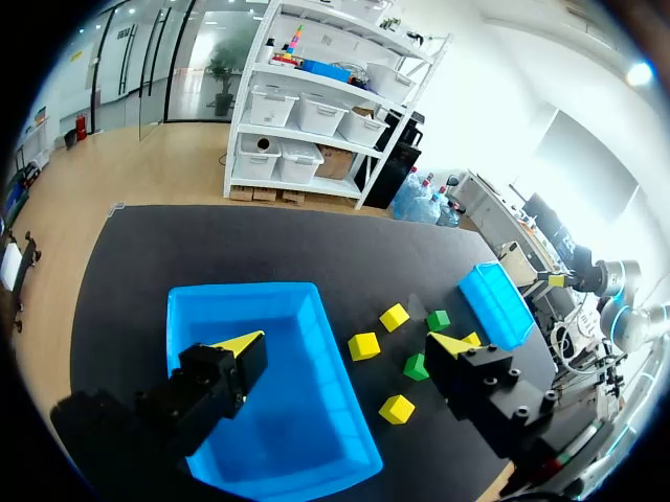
Of the spot at column 312, row 139 and the spot at column 226, row 124, which is a longer way from the camera?

The spot at column 226, row 124

How far from the spot at column 226, row 124 is the spot at column 503, row 147 (centimeters)?

Approximately 389 centimetres

How far from the spot at column 337, row 180 is the spot at column 166, row 252 (centimeters)?

Approximately 168 centimetres

